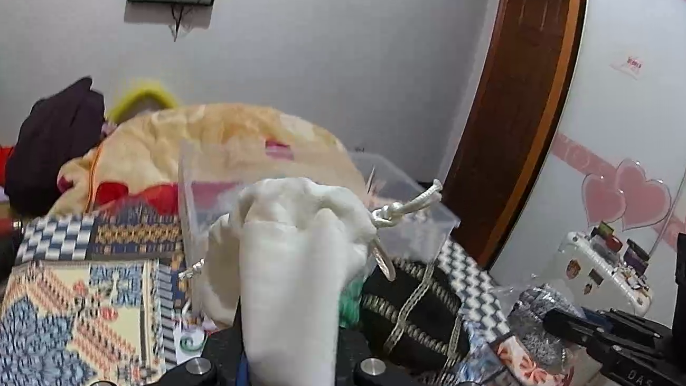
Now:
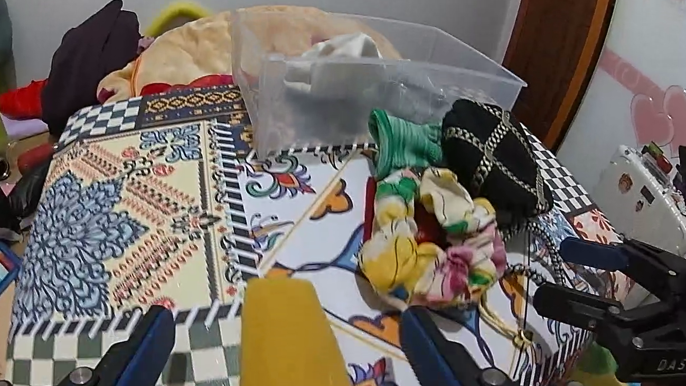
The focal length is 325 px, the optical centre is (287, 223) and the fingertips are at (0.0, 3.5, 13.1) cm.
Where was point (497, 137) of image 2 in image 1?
[413, 300]
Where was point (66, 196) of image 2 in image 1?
[24, 323]
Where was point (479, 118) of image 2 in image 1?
[398, 283]
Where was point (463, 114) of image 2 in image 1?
[382, 281]
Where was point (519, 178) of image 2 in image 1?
[432, 336]
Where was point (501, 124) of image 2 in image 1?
[420, 286]
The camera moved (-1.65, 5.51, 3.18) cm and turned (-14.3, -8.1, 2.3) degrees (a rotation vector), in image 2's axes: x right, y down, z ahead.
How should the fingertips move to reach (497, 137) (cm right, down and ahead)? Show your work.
Match in image 1: (413, 300)
Lens distortion: too large to triangulate
Estimated depth ≈ 18.3 cm
Right of the camera ≈ 14.3 cm
Down from the camera ≈ -5.9 cm
Offset = (right, down, depth) − fingertips = (14.3, -5.9, 18.3) − (0.0, 3.5, 13.1) = (14.3, -9.4, 5.2) cm
Between the fingers? no
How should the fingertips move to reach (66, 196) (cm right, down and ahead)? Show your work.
Match in image 1: (24, 323)
Lens distortion: too large to triangulate
Estimated depth ≈ 19.4 cm
Right of the camera ≈ -15.9 cm
Down from the camera ≈ -1.9 cm
Offset = (right, down, depth) − fingertips = (-15.9, -1.9, 19.4) − (0.0, 3.5, 13.1) = (-15.9, -5.4, 6.3) cm
Between the fingers? no
